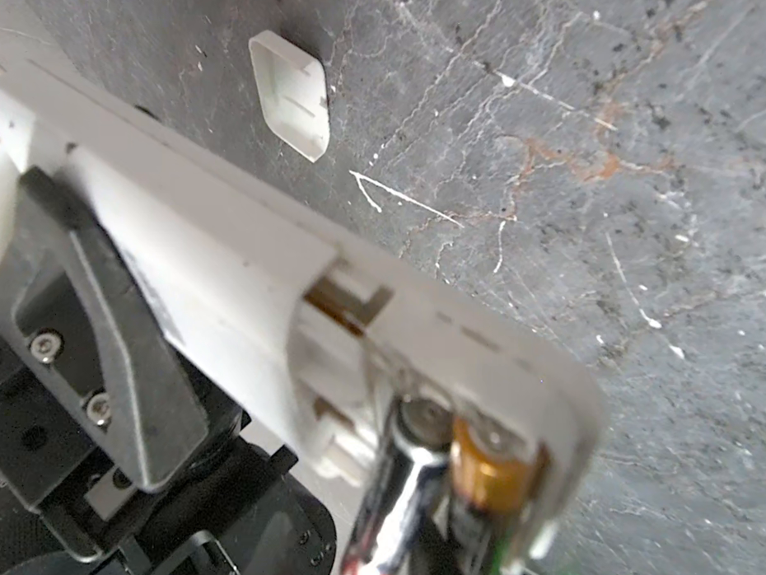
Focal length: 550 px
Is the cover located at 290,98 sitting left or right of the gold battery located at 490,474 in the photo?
Left
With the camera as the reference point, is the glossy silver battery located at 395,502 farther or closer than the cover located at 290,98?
Closer
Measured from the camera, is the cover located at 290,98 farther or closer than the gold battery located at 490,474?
Farther
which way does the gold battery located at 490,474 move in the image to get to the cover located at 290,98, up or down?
Up
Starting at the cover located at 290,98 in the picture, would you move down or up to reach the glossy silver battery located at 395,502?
Down
